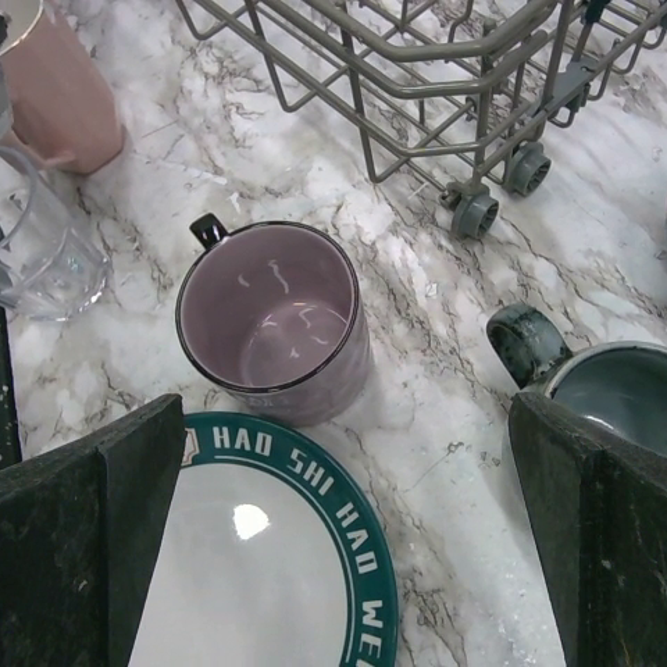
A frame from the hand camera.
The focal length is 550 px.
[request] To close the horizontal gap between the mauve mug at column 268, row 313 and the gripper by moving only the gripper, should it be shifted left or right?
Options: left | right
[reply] left
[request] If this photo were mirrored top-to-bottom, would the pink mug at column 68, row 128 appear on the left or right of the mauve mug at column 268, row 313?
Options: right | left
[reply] left
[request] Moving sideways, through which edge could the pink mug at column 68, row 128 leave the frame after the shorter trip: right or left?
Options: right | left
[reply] left
